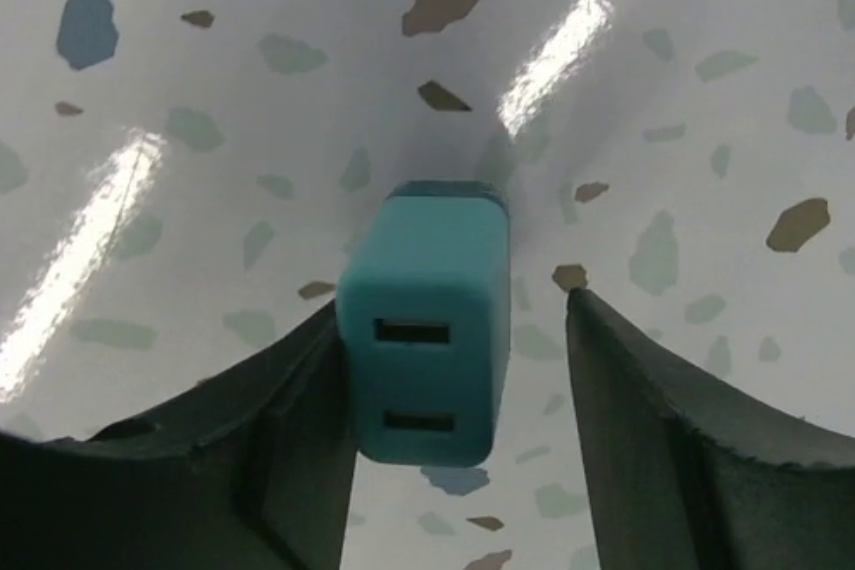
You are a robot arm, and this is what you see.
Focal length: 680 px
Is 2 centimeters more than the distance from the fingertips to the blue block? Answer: no
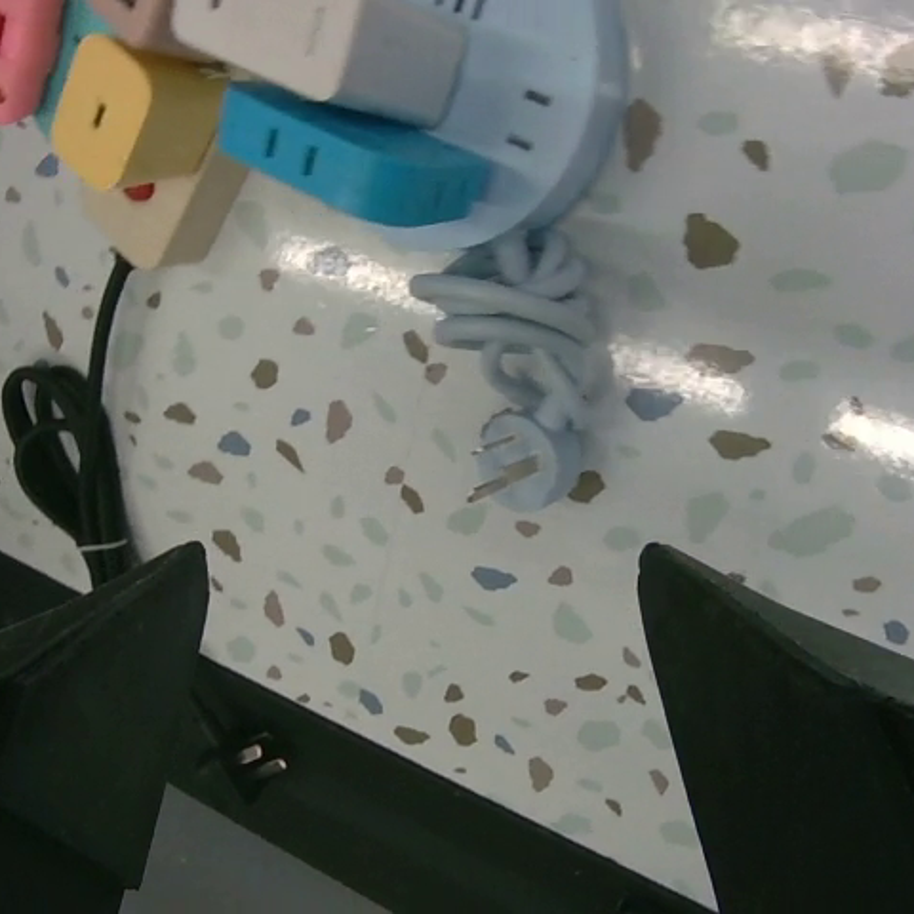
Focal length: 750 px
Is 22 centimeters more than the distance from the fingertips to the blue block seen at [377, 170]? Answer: yes
